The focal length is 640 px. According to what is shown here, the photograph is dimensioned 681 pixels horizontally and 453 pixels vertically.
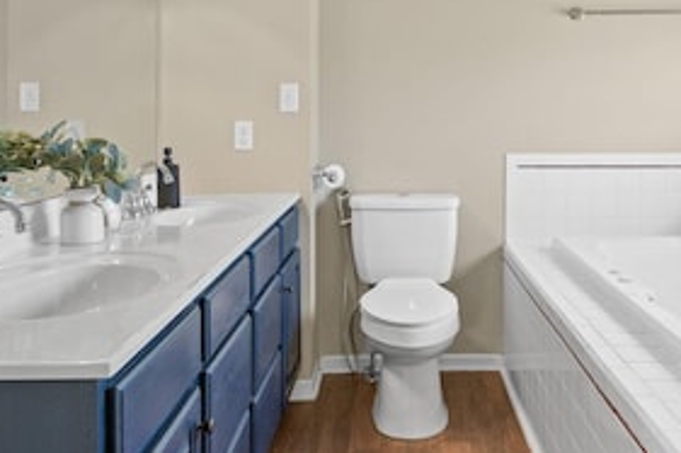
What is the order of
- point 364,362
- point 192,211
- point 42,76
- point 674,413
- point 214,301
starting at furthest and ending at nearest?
point 364,362, point 192,211, point 42,76, point 214,301, point 674,413

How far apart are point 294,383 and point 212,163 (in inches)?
36.0

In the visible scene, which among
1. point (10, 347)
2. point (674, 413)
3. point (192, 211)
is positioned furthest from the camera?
point (192, 211)

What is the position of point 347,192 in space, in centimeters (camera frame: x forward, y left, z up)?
(281, -4, 16)

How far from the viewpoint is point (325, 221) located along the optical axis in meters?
2.83

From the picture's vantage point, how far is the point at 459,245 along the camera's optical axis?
2.81 meters

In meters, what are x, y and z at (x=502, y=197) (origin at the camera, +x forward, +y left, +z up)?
(2.75, -0.72, 0.14)

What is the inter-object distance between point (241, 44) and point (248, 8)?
15 cm

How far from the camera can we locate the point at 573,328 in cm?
174

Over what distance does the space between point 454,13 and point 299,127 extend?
0.84 metres

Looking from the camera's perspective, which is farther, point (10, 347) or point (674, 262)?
point (674, 262)

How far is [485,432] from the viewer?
2.38m

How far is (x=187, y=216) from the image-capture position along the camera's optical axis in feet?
7.21

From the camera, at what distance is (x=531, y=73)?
8.68ft

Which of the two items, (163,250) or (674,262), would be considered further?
(674,262)

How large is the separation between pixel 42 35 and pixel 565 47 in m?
1.99

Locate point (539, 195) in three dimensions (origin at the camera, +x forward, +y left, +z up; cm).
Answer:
(274, -88, 15)

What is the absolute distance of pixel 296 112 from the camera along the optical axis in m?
2.52

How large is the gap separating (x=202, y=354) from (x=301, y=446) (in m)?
1.01

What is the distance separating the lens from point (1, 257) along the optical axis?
1.62 metres

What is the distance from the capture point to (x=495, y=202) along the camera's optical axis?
2.76m

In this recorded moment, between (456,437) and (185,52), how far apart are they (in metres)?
1.75

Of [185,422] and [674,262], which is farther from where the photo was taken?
[674,262]
